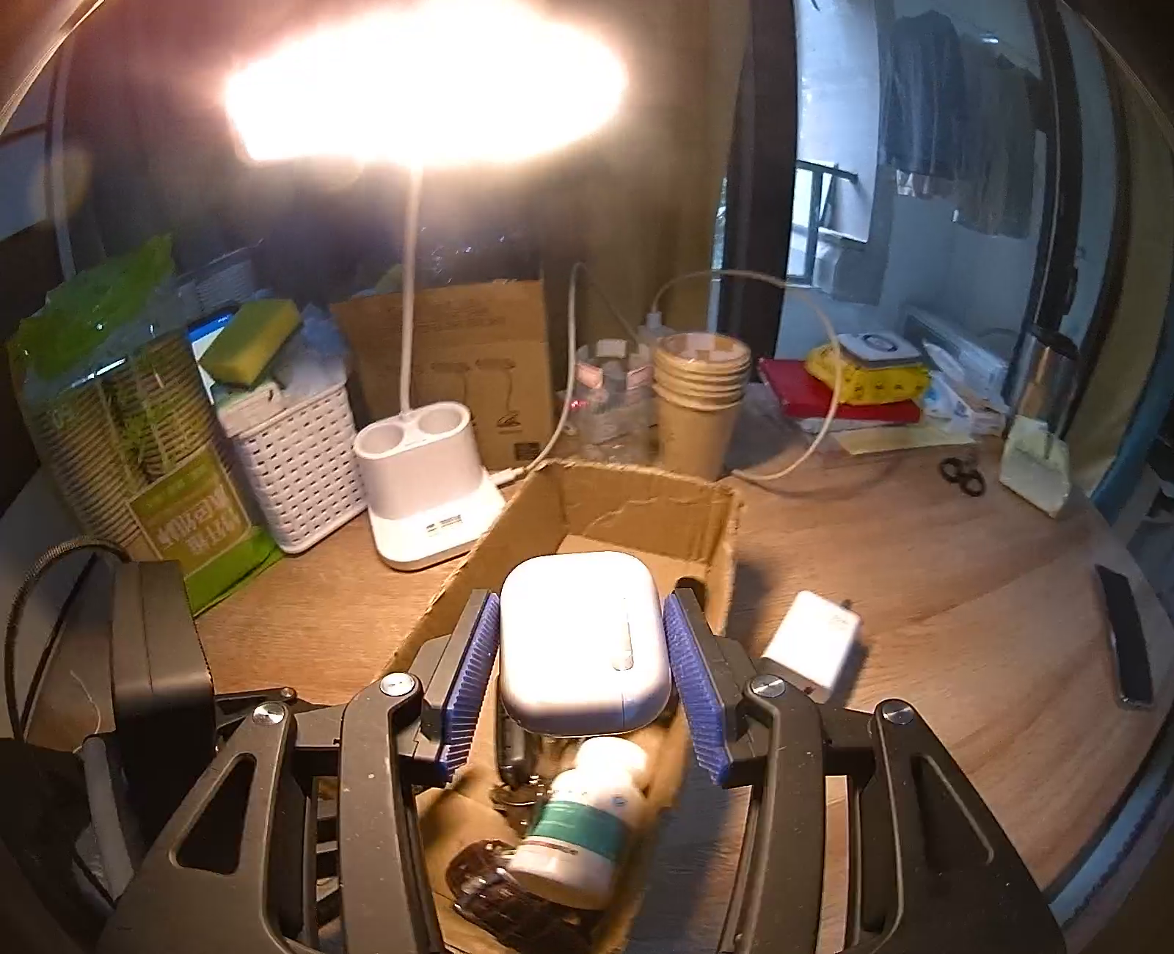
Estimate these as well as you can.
[request] camera frame is x right, y down, z forward. where is the white charger, in m?
[reply] (0.128, 0.092, 0.214)
